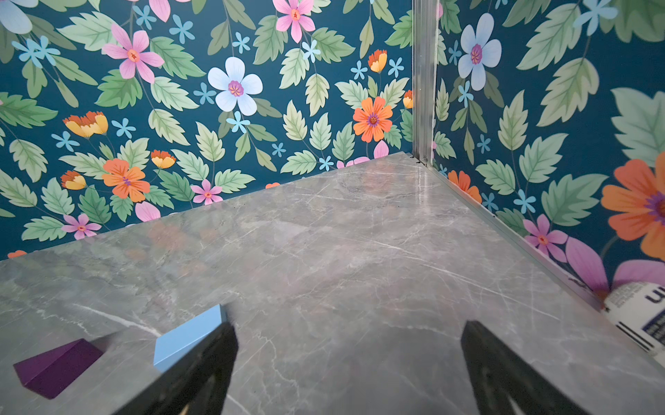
fingertip-to-blue block distance (inches): 8.5
